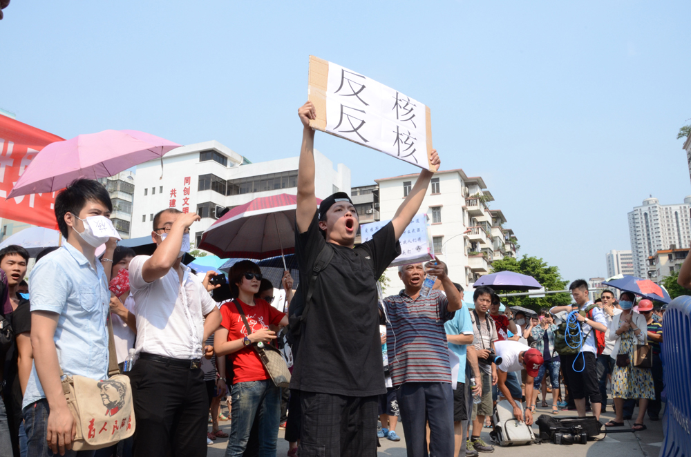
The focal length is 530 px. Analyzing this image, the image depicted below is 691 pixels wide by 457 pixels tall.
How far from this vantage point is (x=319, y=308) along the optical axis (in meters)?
2.80

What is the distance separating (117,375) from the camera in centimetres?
286

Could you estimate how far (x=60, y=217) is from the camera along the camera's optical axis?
2896mm

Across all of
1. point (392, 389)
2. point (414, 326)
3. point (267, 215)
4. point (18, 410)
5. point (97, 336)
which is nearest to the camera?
point (97, 336)

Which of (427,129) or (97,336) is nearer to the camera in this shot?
(97,336)

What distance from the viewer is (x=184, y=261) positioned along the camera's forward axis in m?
5.93

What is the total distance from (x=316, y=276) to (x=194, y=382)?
1055 mm

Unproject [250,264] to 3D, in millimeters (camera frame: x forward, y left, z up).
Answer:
(4539, 809, -303)

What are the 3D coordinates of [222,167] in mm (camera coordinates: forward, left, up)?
(48031, 11114, 5510)

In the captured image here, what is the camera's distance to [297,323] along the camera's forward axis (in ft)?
9.32

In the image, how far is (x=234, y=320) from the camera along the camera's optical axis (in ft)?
14.3

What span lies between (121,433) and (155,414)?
0.33 m

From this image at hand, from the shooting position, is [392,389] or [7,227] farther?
[7,227]

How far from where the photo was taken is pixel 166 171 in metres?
49.1

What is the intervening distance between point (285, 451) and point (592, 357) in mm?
4757

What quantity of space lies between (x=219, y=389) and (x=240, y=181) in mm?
43121

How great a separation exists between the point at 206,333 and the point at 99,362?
3.18 feet

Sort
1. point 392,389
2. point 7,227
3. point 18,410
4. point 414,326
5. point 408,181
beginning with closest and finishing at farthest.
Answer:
point 18,410 → point 414,326 → point 392,389 → point 7,227 → point 408,181

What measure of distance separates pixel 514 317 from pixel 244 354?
11674 mm

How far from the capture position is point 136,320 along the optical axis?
11.0 feet

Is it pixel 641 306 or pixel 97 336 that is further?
pixel 641 306

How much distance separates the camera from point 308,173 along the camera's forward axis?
9.23 ft

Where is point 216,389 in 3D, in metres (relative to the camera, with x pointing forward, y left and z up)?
(6.27, 1.52, -1.89)
